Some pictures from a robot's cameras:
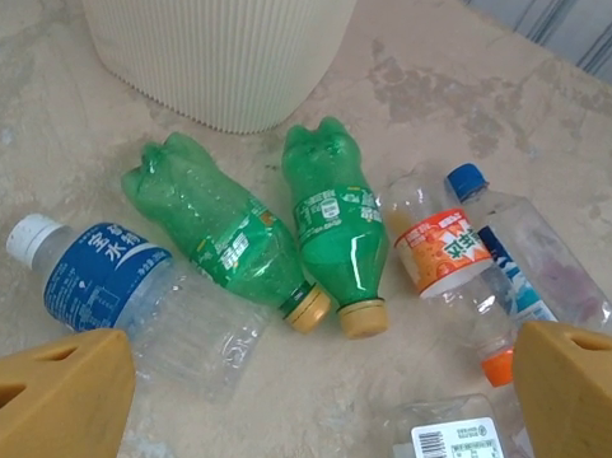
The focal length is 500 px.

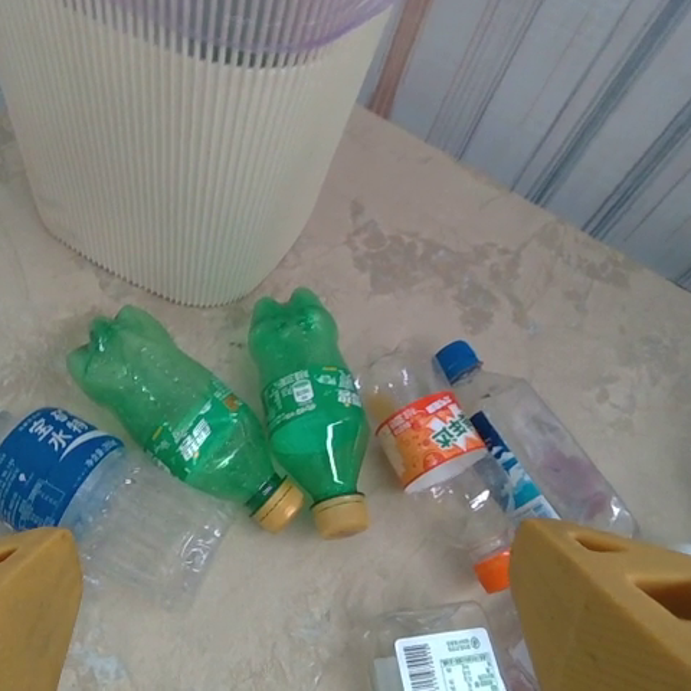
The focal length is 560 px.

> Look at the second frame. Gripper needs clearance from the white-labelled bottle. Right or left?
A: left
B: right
A
